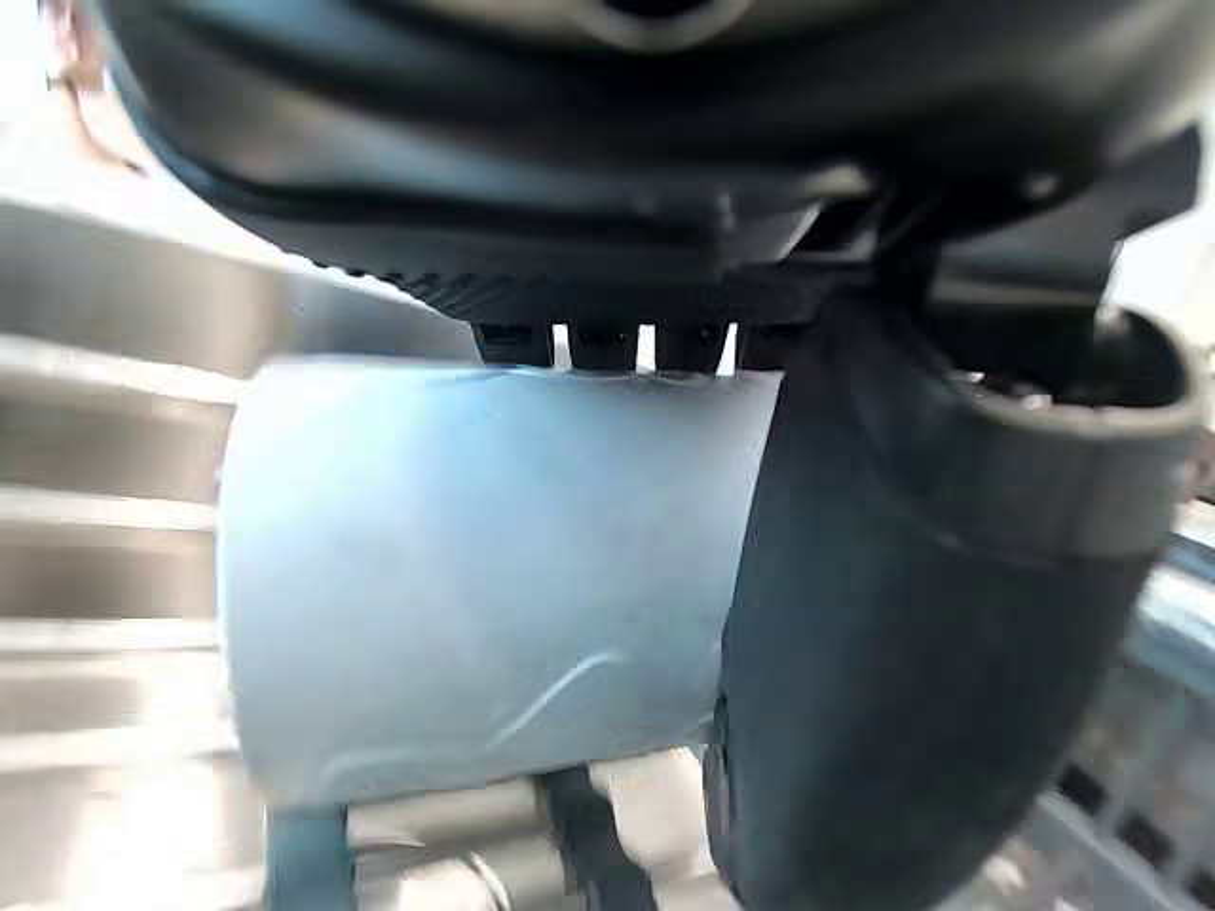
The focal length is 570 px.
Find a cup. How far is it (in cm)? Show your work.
Position in the image: (477, 570)
Edge pixels: (486, 780), (500, 370)
Size in the image = √((500 − 486)² + (780 − 370)²) = 410 px
Physical size ≈ 5.6 cm
Distance = focal length × physical size ÷ size in the image = 570 × 5.6 ÷ 410 = 7.8 cm
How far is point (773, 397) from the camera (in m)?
0.085
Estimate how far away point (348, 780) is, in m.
0.076
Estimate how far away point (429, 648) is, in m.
0.072
